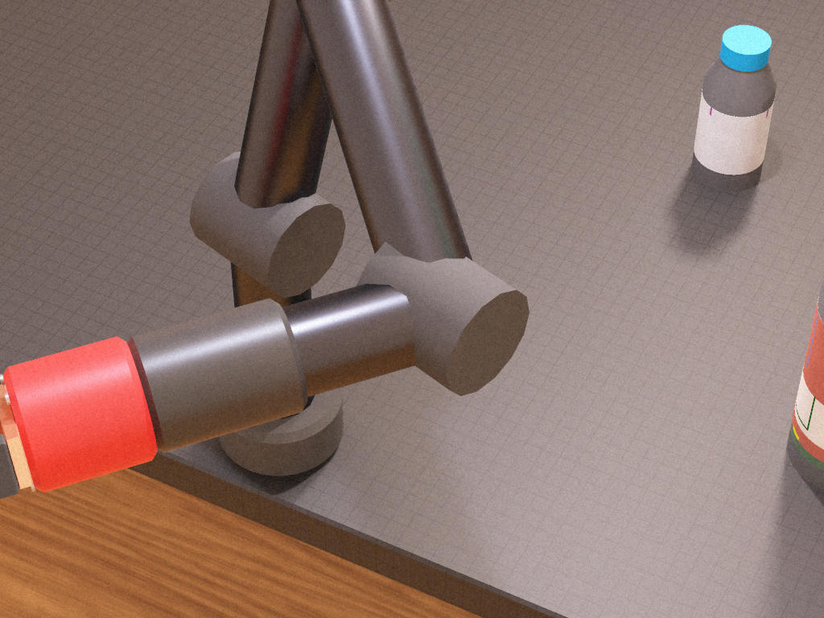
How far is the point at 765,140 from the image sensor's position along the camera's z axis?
1.223 metres

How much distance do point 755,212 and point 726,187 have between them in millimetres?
26

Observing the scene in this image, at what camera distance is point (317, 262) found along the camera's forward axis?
3.201 ft

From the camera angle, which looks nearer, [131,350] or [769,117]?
[131,350]

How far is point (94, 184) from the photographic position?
1.242 meters

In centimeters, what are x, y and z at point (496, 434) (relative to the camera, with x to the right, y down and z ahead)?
(4.8, 7.1, 109.2)

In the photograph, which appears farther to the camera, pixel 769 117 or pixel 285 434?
pixel 769 117

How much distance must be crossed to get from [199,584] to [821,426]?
87.1 centimetres

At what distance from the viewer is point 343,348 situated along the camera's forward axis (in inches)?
32.64

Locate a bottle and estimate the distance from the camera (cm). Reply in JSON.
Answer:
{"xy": [735, 112], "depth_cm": 119.3}

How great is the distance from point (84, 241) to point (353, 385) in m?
0.211

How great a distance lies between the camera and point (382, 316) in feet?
2.734

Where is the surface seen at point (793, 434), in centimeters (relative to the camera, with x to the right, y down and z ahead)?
(21.2, 7.0, 106.8)

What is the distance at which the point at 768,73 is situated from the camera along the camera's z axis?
119.0 cm

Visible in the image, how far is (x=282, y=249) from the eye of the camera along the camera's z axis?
94.7 cm

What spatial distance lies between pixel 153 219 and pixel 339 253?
123 millimetres

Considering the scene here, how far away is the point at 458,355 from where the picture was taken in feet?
2.721

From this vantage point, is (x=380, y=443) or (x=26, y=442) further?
(x=380, y=443)
